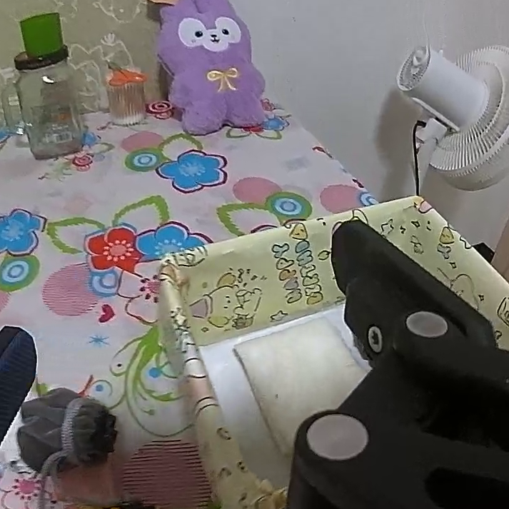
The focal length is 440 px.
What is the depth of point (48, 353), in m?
0.309
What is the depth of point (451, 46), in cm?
80.6
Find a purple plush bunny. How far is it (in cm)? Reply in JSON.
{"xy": [205, 42], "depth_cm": 57.2}
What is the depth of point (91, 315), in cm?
34.2
